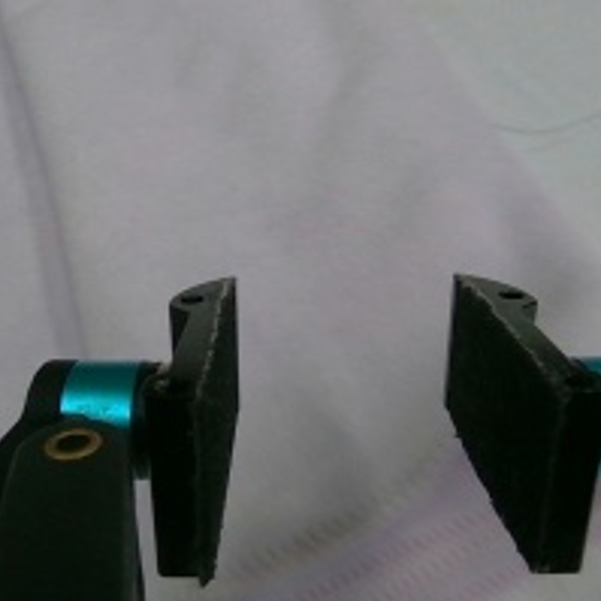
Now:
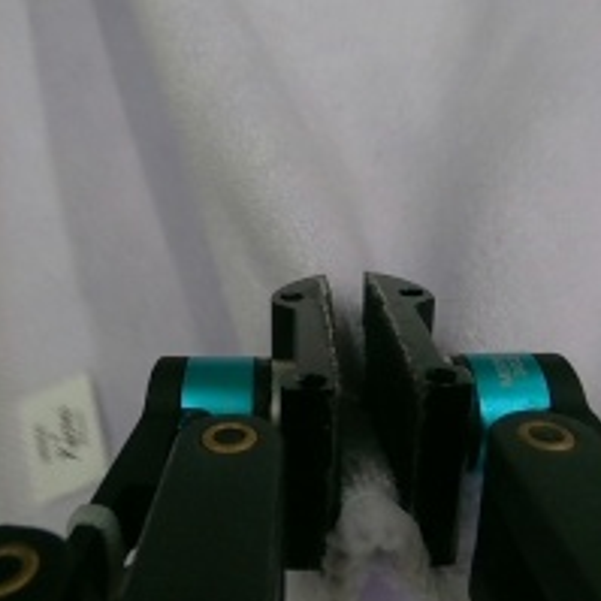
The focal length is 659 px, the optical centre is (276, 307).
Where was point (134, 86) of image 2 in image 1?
[32, 166]
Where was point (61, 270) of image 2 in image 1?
out of view
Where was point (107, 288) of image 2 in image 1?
[17, 358]
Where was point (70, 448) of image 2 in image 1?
out of view
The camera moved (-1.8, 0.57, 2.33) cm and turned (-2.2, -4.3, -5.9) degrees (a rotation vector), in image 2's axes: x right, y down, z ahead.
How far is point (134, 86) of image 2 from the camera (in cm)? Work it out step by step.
Match in image 1: (32, 166)
Lens distortion: small
With the camera's turn undone = (32, 166) rotated by (2.2, 4.3, 5.9) degrees = (101, 121)
Parallax in y = 121 - 86 = 35 px
Pixels from centre = 121 - 307 = -186 px
Depth = (focal length × move down - pixels from centre × move ahead) / parallax = (659 × 0.57 - (-186) × 2.33) / 35 = (375.63 - (-433.38)) / 35 = 809.01 / 35 = 23.1 cm
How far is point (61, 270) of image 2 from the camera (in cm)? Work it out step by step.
Match in image 1: out of view, so can't triangulate
Depth by eye ≈ 19.1 cm
